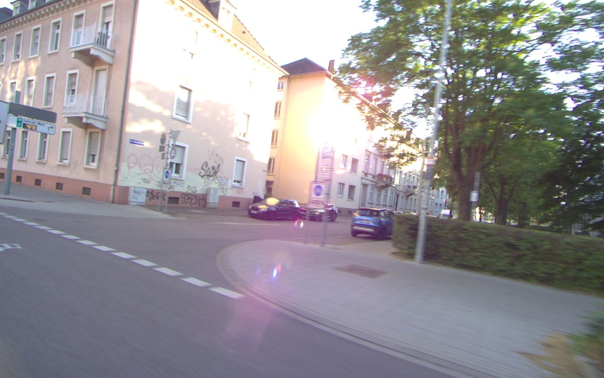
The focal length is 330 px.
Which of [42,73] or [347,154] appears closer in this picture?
[42,73]

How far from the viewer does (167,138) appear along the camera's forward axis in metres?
19.3

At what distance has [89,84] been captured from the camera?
19292 mm

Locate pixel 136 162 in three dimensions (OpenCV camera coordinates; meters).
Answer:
(-8.78, -1.36, 17.82)

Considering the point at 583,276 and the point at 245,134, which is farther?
the point at 245,134

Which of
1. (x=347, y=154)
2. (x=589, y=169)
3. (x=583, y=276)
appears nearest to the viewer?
(x=583, y=276)

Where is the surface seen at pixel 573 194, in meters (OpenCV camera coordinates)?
(12.22, 0.24, 14.89)

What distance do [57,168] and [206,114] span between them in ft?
31.0

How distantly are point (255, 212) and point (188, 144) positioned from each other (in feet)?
18.8

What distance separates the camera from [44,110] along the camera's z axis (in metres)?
21.9

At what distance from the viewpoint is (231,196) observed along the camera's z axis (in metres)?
24.3

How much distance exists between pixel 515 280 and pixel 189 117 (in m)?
18.5

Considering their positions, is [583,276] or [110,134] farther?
[110,134]

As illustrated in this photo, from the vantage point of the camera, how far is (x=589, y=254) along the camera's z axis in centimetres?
808

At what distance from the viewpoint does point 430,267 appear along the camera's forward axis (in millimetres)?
8955

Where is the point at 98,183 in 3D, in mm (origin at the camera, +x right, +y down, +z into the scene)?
(-10990, -279, 18106)

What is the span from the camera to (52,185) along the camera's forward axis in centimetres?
2058

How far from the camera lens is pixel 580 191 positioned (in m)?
14.7

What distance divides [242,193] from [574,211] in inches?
811

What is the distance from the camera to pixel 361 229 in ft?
54.3

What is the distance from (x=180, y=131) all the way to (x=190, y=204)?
171 inches

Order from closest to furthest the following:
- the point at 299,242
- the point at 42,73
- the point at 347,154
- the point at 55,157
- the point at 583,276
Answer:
the point at 583,276 → the point at 299,242 → the point at 55,157 → the point at 42,73 → the point at 347,154

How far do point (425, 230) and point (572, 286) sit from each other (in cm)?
355
